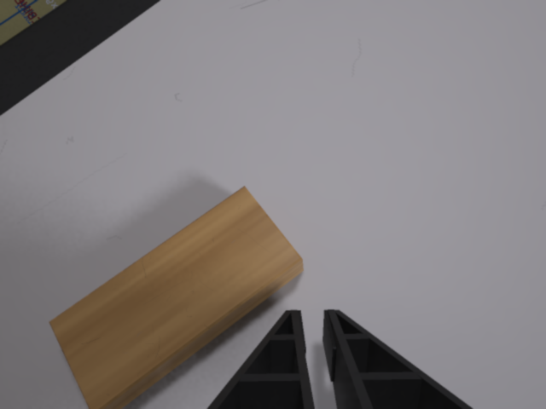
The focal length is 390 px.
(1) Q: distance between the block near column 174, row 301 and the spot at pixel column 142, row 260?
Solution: 16 mm
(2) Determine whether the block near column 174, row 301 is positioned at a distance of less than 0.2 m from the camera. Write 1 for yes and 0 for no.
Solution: 1
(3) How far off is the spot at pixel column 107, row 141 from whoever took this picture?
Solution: 150 mm
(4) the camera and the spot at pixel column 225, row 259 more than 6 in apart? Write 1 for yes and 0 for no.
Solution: 0
